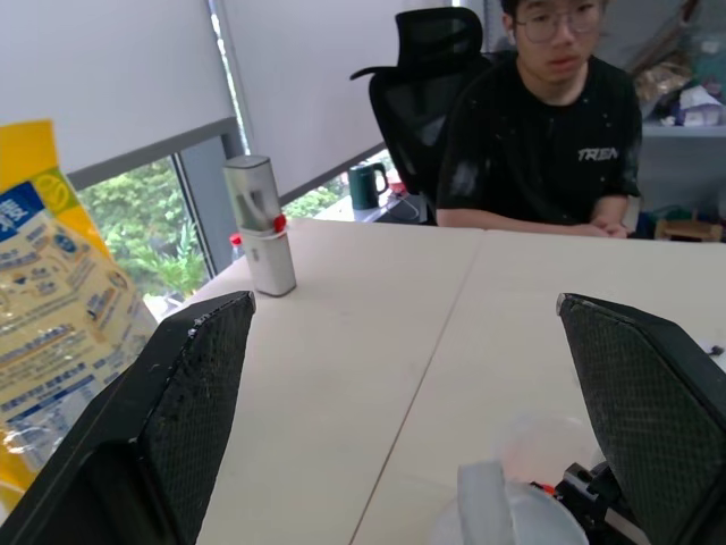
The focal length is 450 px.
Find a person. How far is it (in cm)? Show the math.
Pixel: (545, 125)
Edges: (453, 109), (641, 121)
Size in pixels = sqrt((641 - 453)^2 + (121 - 109)^2) = 188 px
Real size ≈ 39.8 cm
Distance from the camera = focal length * real size / size in pixels = 450 * 39.8 / 188 = 95.3 cm
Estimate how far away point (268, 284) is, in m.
0.602
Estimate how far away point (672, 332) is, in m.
0.072
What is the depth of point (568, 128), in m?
0.905
